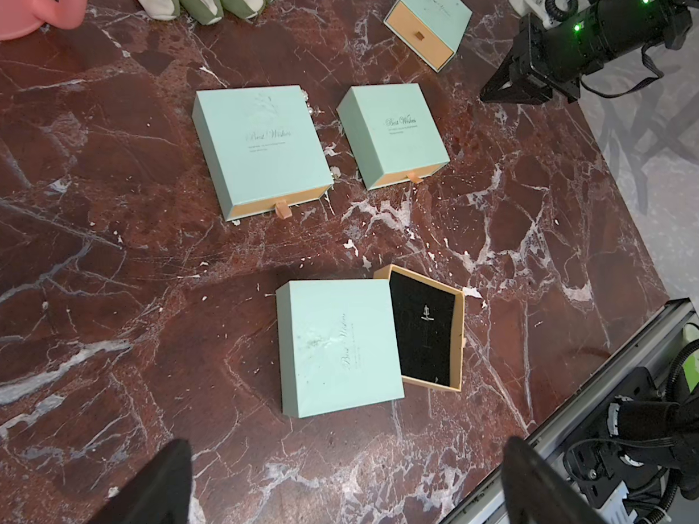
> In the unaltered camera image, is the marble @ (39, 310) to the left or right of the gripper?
left
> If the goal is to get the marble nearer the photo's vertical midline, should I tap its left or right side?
left
